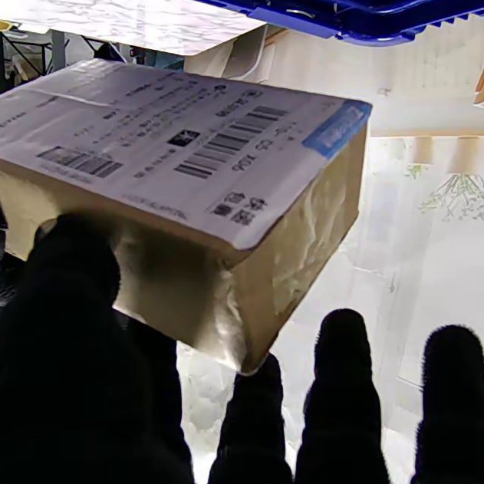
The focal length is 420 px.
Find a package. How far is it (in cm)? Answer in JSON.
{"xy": [209, 166], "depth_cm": 11.1}
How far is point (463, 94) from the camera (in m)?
0.559
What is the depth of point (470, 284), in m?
0.572
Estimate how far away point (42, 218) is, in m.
0.122
